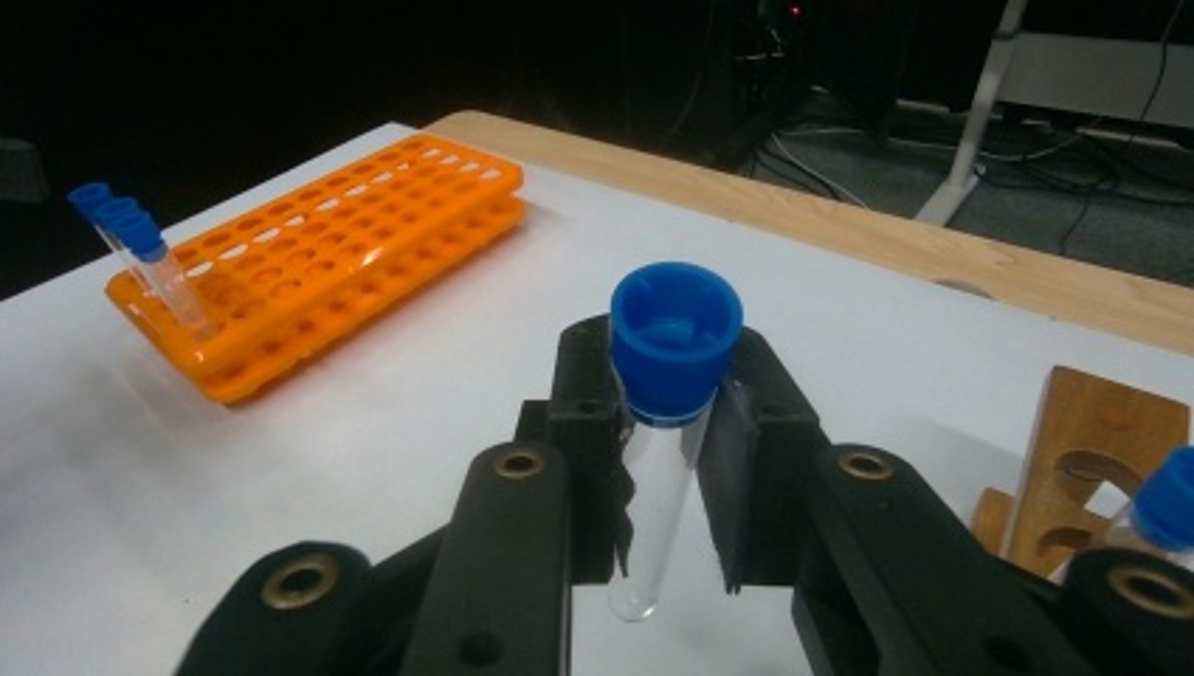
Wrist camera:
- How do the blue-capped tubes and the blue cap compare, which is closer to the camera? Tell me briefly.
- Closer: the blue cap
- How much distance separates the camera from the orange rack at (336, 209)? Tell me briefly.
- Roughly 40.6 cm from the viewpoint.
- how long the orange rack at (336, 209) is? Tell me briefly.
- 23.6 cm end to end.
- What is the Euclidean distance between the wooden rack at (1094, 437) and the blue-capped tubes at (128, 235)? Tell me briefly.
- I get 37.3 cm.
